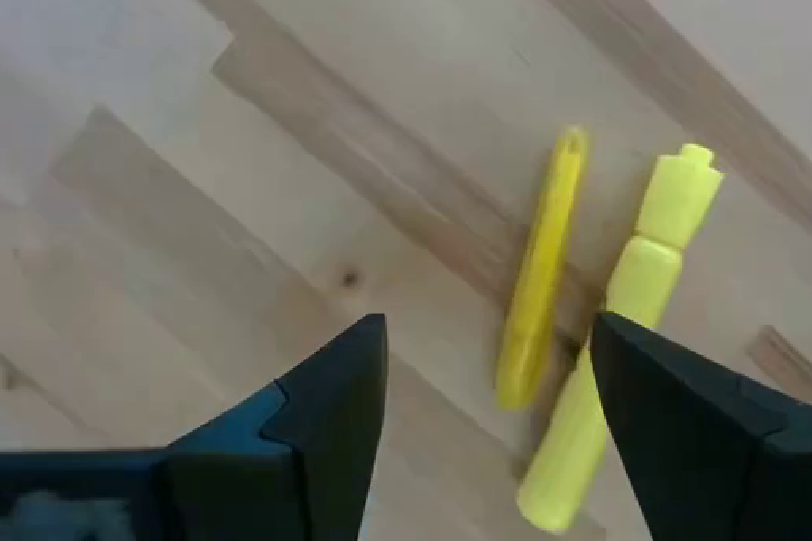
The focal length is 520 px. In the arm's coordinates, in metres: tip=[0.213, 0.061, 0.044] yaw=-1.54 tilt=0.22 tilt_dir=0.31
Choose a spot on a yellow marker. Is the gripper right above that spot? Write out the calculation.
Yellow marker: pixel (528, 319)
Spot straight below the gripper: (494, 283)
Gap right in the picture ≈ 0.011 m
Gap up in the picture ≈ -0.010 m
Picture right, in the arm's axes = (cos(yaw), sin(yaw)) = (cos(-1.54), sin(-1.54)) = (0.031, -1.000)
Picture up, in the arm's axes = (-sin(yaw), cos(yaw)) = (1.000, 0.031)
Move = gap right × picture right + gap up × picture up = 0.011 × (0.031, -1.000) + (-0.010) × (1.000, 0.031) = (-0.010, -0.011) m
Target = tip + move = (0.213, 0.061) + (-0.010, -0.011) = (0.203, 0.050) m
Length of the move = √((-0.010)² + (-0.011)²) = 0.015 m
Lined up (within 0.02 m)? 0.015 < 0.02, so yes
